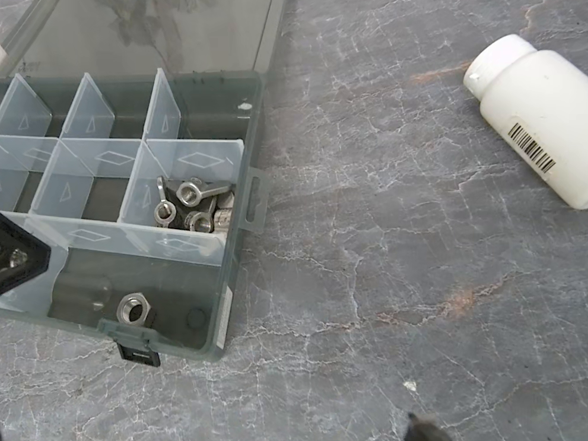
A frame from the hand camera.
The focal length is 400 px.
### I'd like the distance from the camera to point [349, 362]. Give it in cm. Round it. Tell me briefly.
Maybe 26 cm.

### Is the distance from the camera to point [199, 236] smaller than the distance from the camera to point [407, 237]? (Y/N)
Y

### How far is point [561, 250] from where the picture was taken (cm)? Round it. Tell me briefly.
Depth: 29 cm.

